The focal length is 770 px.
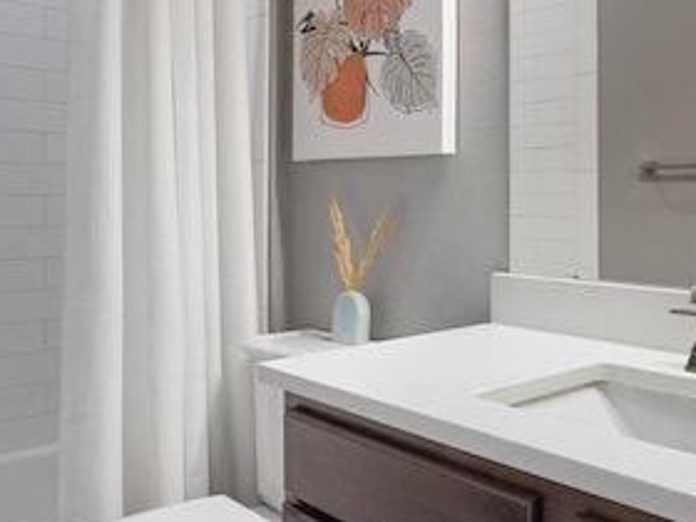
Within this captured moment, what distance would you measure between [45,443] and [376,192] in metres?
1.52

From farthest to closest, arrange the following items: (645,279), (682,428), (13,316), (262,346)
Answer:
(13,316) → (262,346) → (645,279) → (682,428)

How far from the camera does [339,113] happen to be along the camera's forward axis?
194 centimetres

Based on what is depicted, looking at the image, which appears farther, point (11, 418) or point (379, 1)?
point (11, 418)

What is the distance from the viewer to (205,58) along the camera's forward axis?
191 centimetres

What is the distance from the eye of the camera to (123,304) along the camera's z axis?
1.83 metres

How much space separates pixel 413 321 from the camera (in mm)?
1840

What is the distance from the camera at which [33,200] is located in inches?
104

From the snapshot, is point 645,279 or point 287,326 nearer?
point 645,279

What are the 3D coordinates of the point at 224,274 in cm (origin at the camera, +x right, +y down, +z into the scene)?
(-31, 3, 200)

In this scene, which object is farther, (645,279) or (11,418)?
(11,418)

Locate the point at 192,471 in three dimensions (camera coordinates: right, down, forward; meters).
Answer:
(-0.36, 0.49, 1.92)

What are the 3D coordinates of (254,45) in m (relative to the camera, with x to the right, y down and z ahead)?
(-0.26, -0.61, 2.15)

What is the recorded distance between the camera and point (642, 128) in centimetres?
133

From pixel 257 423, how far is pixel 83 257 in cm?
56

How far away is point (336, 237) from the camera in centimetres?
193

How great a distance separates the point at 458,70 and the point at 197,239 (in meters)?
0.75

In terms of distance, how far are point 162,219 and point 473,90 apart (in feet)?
2.52

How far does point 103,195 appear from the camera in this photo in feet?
5.75

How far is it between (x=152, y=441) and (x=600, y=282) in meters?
1.09

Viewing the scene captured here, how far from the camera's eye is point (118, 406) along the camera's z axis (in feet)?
5.90

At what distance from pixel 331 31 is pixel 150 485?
46.4 inches

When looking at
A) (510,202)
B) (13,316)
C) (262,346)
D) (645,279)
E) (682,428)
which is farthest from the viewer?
(13,316)
